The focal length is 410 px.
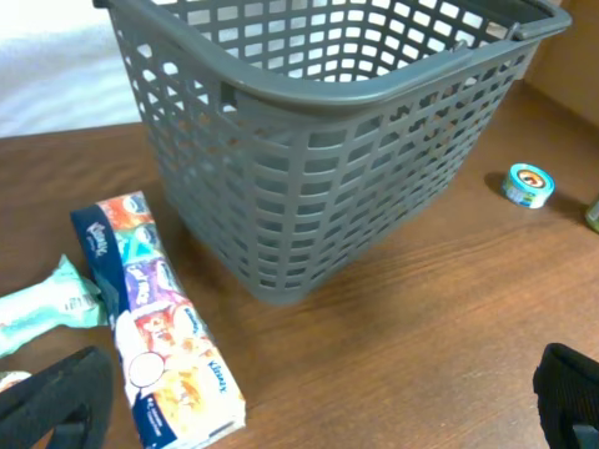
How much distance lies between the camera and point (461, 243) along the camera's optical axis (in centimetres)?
54.2

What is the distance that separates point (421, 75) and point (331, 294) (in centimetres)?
28.1

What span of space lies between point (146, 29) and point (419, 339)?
376 mm

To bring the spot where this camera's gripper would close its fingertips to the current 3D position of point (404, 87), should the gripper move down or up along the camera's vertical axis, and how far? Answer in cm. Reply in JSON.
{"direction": "up", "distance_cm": 11.5}

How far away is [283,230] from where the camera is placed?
32.4 centimetres

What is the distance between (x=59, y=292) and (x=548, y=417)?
15.82 inches

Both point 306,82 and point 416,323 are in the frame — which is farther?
point 416,323

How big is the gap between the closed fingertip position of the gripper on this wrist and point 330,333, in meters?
0.342

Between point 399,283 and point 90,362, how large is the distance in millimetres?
432

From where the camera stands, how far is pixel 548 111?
0.884 m

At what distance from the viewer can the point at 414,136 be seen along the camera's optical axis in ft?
1.106

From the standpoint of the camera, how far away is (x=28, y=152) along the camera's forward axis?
578 mm

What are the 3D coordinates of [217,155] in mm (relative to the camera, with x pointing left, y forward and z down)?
(60, 307, -51)

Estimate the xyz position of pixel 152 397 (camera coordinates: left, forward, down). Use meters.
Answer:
(0.109, 0.313, 0.129)

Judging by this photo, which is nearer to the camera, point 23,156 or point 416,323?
point 416,323

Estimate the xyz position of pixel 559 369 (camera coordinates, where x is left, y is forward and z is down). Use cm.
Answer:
(-5.6, 8.2, 3.1)

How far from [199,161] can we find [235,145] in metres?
0.070

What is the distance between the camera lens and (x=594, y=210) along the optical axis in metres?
0.586

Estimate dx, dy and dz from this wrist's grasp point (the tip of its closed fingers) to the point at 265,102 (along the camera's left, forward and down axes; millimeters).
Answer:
(27, 134, -102)

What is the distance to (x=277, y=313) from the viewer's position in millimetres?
438

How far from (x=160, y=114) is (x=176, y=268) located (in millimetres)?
183

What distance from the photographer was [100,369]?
0.086 meters

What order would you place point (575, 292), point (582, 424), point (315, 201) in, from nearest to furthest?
point (582, 424) < point (315, 201) < point (575, 292)

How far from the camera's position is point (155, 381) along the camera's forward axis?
0.320 meters

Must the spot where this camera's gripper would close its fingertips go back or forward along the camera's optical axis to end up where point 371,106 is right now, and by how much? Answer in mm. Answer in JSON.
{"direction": "forward", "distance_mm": 128}

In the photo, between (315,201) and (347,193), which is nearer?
(315,201)

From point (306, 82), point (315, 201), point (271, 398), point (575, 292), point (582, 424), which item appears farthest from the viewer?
point (575, 292)
